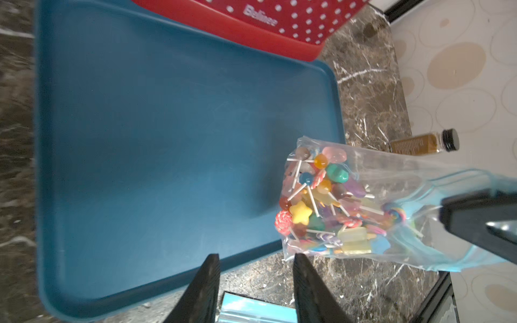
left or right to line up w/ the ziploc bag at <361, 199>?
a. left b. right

b

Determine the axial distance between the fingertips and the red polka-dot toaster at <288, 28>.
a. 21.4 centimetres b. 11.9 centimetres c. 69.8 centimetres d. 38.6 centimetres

a

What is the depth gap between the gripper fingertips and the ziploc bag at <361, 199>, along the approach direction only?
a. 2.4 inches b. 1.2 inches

a

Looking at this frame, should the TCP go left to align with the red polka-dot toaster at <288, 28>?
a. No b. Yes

a

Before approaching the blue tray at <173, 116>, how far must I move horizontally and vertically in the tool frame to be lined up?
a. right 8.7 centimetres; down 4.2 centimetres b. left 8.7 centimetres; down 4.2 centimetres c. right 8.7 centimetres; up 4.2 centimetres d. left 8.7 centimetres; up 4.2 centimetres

d

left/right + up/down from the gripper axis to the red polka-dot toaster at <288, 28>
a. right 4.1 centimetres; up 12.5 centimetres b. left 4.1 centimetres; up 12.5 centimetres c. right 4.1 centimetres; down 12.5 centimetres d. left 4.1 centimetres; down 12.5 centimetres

a

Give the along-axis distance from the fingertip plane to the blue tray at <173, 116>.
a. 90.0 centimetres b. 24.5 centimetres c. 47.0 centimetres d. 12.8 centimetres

d

